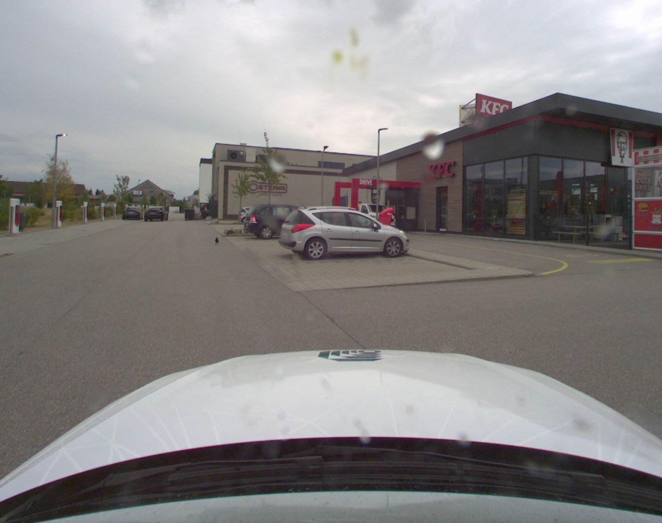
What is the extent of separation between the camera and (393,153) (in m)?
28.9

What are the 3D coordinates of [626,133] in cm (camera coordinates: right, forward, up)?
(1574, 1903, 667)

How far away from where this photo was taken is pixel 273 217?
58.6ft

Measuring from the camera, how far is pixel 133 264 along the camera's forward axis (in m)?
10.1

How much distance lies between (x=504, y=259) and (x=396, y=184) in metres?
14.9

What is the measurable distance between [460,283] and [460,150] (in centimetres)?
1676

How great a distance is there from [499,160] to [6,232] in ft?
88.5

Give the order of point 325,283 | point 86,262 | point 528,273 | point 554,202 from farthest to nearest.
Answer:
point 554,202
point 86,262
point 528,273
point 325,283

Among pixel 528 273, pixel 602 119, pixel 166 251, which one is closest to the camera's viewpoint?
pixel 528 273

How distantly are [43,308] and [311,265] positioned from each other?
5.45 metres

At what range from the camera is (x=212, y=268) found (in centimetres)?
919

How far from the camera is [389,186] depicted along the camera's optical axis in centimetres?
2531

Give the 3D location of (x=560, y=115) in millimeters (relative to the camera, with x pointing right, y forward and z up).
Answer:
(10970, 17043, 6861)

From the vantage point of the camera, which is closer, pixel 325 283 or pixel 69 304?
pixel 69 304

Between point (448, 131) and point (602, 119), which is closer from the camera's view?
point (602, 119)

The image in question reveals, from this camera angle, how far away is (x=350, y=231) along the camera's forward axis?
36.9 feet

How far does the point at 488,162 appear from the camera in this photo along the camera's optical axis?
792 inches

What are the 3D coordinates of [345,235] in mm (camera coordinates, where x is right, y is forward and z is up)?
(422, 11172, 784)

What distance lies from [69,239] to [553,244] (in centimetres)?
2255

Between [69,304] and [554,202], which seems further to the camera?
[554,202]

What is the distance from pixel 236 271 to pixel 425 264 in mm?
4981

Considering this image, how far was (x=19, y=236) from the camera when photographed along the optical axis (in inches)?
771

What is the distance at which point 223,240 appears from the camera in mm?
17082
